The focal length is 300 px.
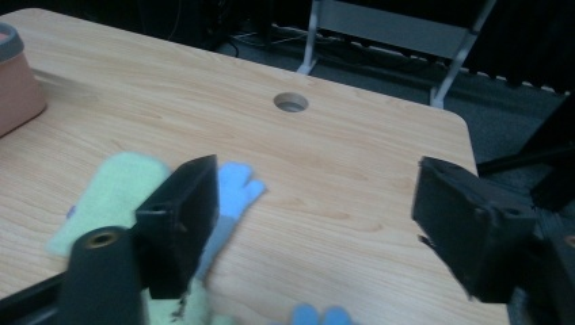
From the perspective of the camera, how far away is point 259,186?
295 millimetres

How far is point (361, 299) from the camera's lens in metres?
0.234

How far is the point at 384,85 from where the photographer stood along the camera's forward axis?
1.692m

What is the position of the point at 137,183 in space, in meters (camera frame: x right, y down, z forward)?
(-0.133, 0.019, 0.261)

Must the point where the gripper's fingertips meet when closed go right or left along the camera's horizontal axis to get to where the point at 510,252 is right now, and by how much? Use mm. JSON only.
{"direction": "right", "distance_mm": 42}

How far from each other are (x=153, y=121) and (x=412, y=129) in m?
0.338

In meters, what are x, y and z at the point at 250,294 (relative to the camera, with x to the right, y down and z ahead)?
(-0.029, 0.103, 0.229)

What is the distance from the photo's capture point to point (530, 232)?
6.4cm

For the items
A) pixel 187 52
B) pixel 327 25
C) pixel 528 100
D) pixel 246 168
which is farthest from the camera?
pixel 528 100

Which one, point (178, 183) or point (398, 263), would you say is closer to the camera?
point (178, 183)

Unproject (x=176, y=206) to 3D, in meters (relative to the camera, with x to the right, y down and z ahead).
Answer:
(-0.025, 0.010, 0.067)

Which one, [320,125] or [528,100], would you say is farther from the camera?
[528,100]

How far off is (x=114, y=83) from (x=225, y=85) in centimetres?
15.3

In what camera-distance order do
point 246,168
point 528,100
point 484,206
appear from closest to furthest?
point 484,206
point 246,168
point 528,100

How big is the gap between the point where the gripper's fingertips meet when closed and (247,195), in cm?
17.7

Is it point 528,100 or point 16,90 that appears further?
point 528,100

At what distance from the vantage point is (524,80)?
1.826 m

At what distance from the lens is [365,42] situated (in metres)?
1.956

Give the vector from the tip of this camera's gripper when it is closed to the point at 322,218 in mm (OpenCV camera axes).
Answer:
(25, 48, 173)

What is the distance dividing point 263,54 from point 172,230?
73.99 inches

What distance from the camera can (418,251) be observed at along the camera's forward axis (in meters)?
0.270

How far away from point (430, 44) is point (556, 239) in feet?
5.337

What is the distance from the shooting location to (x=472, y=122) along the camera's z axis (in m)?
1.536

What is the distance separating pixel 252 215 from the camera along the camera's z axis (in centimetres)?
27.9

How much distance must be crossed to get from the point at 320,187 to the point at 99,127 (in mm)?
265

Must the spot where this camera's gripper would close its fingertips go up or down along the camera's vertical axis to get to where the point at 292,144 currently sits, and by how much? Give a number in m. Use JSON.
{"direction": "up", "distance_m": 0.028}

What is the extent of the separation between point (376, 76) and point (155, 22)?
121.1 cm
